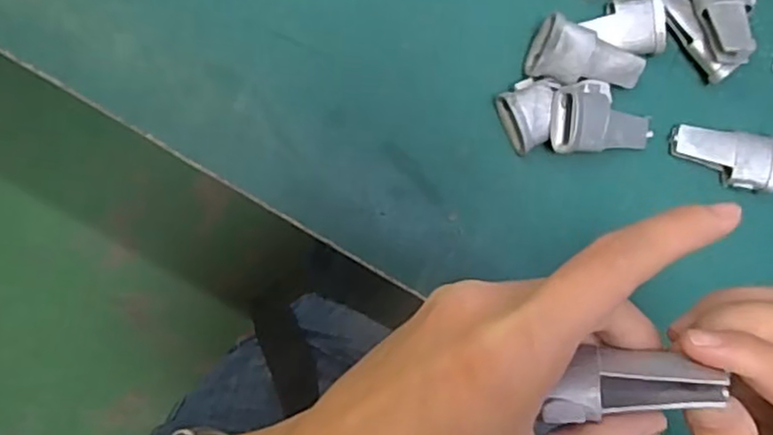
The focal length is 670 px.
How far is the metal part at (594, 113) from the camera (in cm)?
38.0
